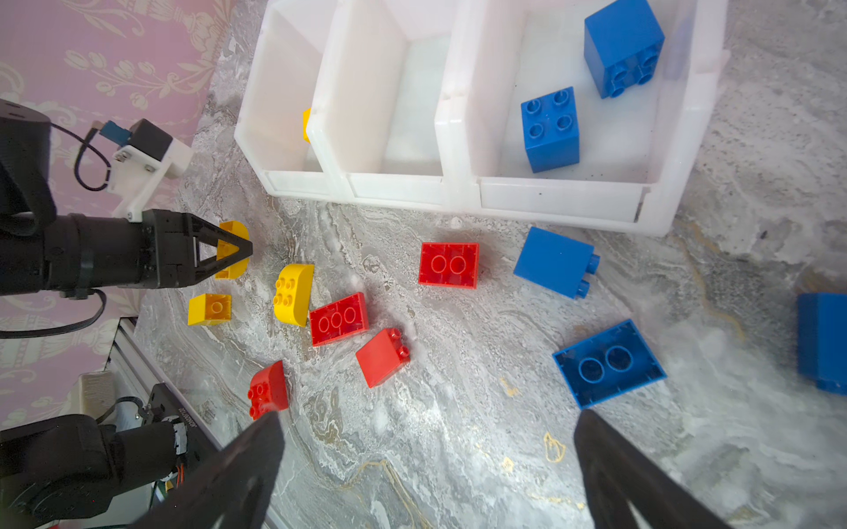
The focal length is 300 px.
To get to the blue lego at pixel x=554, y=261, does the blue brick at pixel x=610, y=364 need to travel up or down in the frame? up
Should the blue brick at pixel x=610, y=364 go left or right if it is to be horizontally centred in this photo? left
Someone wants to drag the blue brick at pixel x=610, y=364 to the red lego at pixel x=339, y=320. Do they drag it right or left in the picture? left
